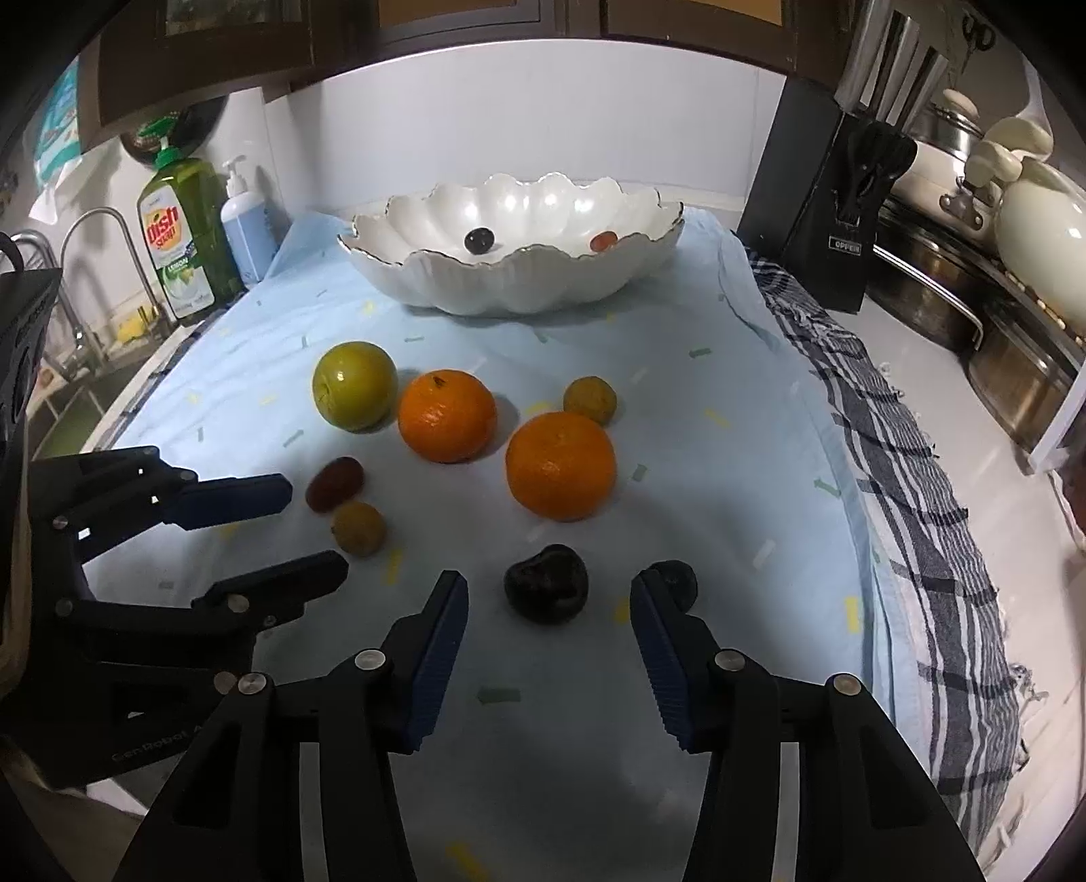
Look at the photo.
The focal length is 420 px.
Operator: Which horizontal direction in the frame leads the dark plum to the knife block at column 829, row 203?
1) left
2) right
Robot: 2) right
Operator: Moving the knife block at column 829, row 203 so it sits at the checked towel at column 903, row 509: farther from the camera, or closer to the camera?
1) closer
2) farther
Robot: 1) closer
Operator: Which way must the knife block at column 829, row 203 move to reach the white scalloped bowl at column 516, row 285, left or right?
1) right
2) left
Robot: 2) left
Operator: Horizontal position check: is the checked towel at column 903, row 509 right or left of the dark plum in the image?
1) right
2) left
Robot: 1) right
